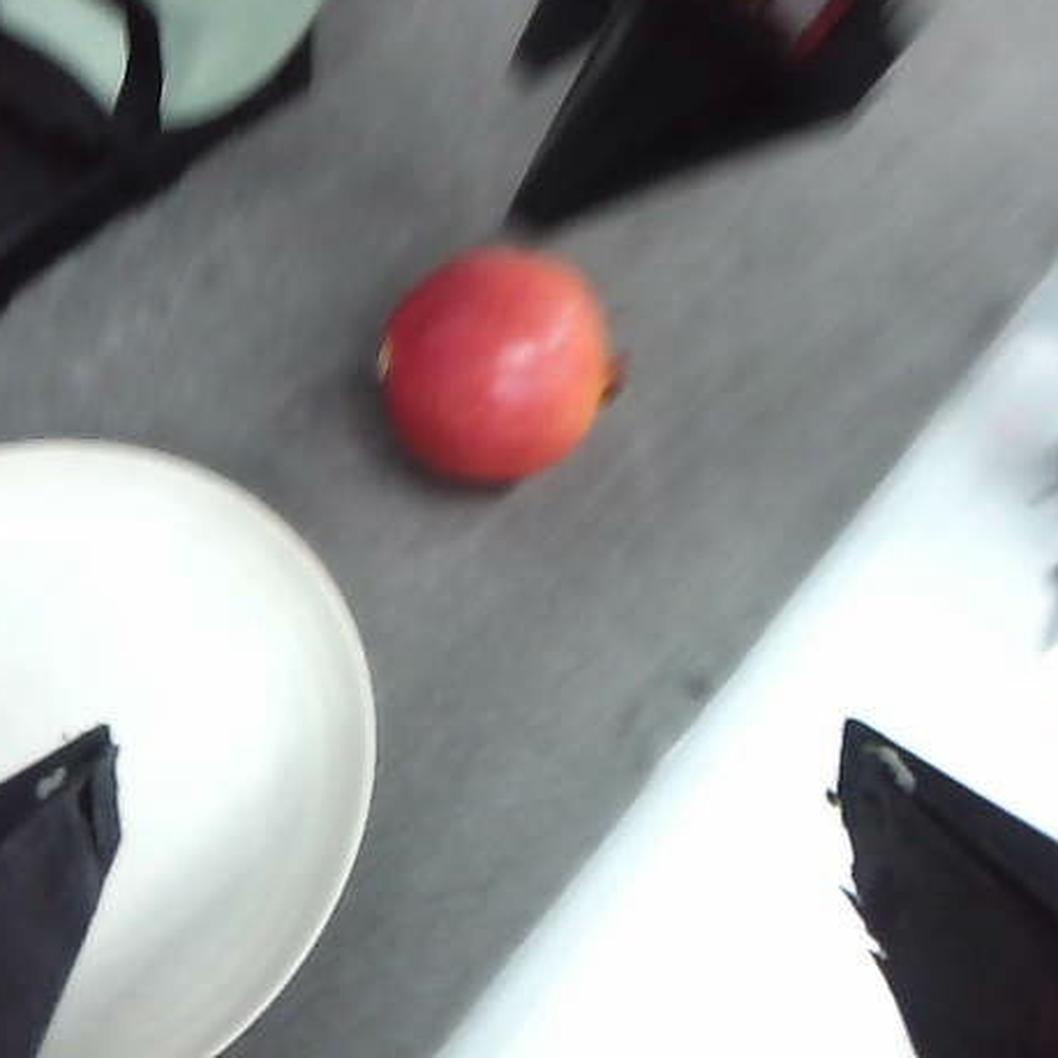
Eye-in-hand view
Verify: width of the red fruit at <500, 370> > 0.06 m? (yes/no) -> Yes
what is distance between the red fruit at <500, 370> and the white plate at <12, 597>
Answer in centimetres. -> 17.8 cm
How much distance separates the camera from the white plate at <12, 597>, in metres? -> 0.350 m
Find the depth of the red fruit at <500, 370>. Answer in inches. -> 13.7 in
